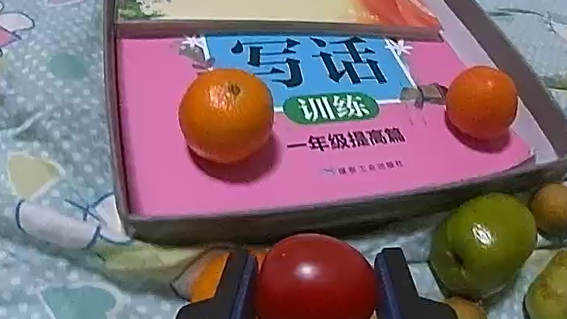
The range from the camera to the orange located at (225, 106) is 18.5cm.
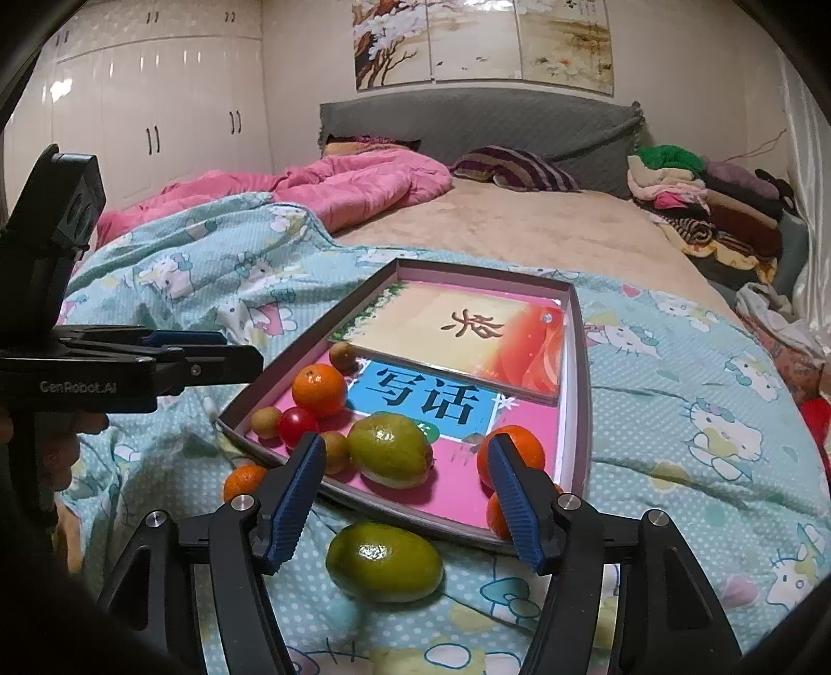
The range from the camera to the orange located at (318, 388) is 20.9cm.
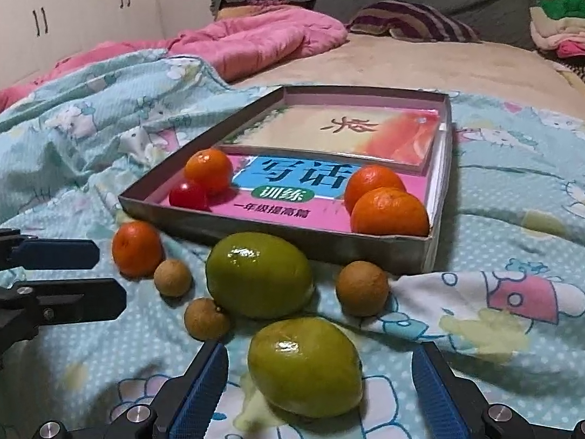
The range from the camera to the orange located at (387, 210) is 16.0cm.
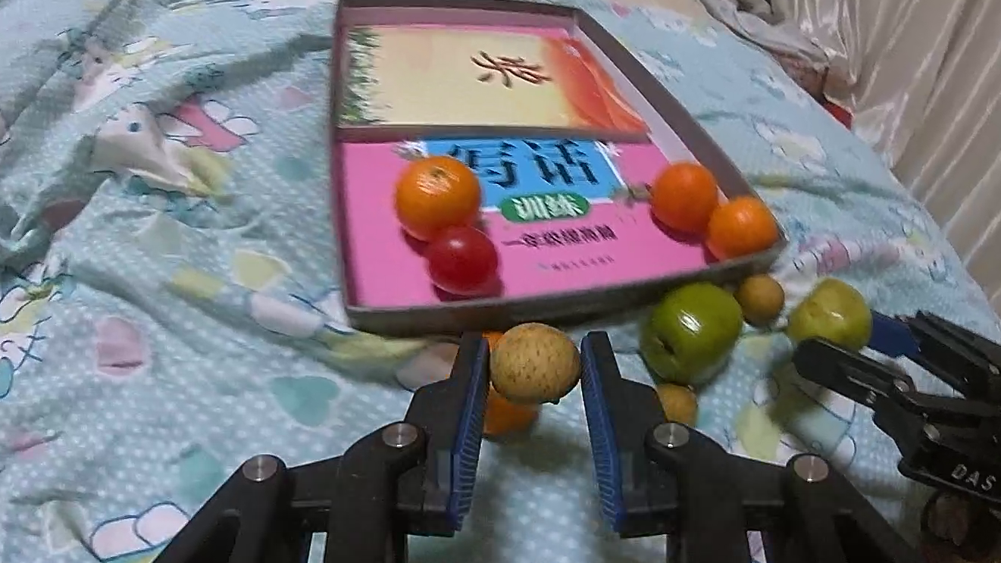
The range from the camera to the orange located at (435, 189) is 19.2cm.
